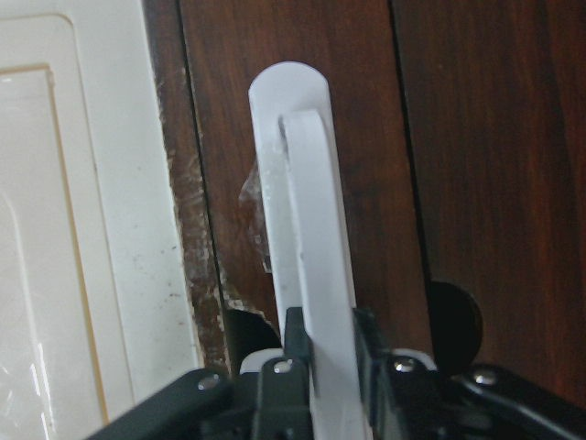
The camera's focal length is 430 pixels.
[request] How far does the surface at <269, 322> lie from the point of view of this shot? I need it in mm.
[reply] From the viewpoint of this photo, the surface at <269, 322> is 164 mm away.
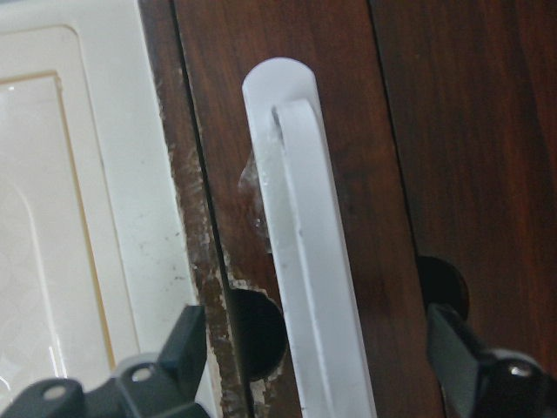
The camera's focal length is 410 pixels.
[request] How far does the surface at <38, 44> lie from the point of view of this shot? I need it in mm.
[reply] From the viewpoint of this photo, the surface at <38, 44> is 168 mm away.
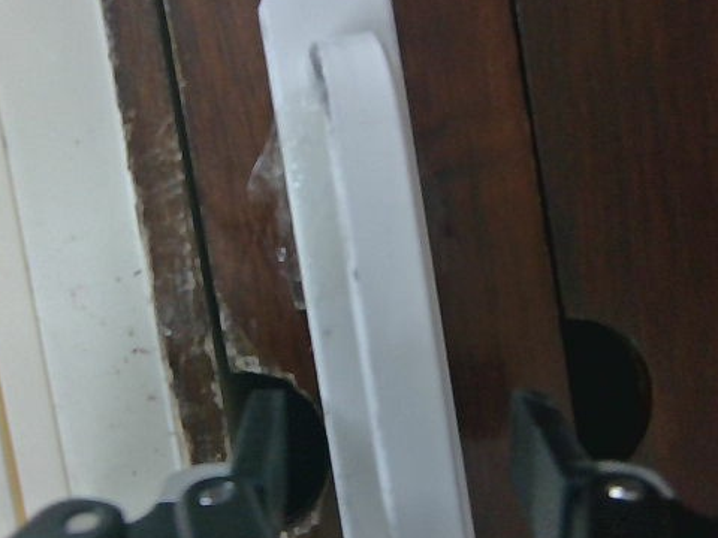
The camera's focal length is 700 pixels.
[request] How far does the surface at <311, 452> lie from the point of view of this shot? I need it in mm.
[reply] From the viewpoint of this photo, the surface at <311, 452> is 164 mm away.
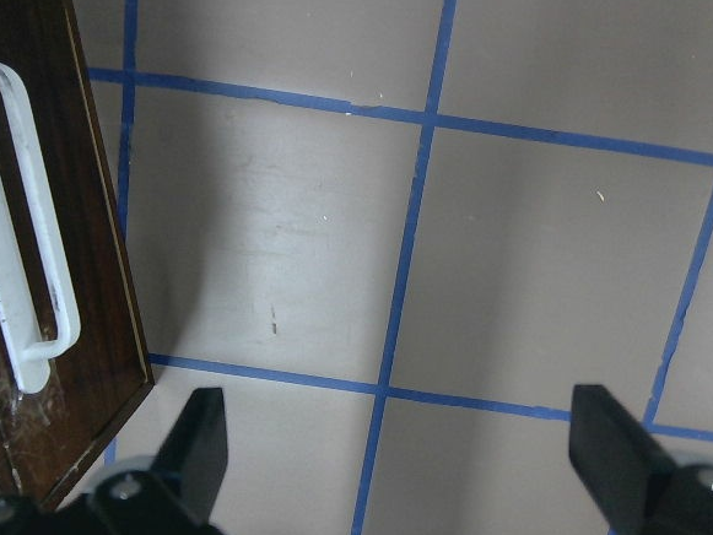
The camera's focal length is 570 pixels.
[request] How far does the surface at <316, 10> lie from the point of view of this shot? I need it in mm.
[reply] From the viewpoint of this photo, the surface at <316, 10> is 427 mm away.
